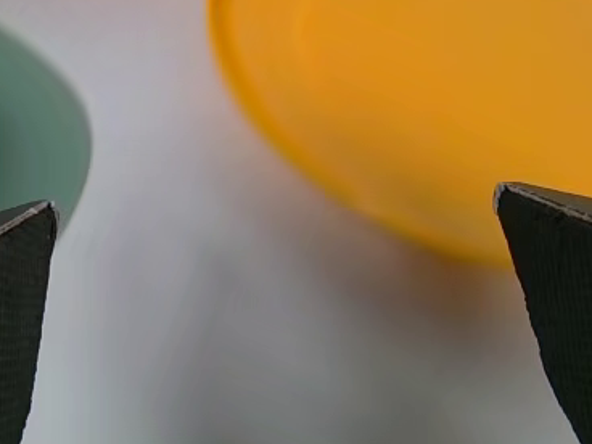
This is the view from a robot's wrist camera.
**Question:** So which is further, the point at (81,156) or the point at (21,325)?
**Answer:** The point at (81,156) is the farther one.

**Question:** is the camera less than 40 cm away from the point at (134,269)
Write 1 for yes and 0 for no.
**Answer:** 1

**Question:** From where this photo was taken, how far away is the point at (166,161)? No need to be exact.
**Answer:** It's roughly 19 cm from the lens.

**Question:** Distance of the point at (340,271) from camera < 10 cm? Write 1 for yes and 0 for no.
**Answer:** 0

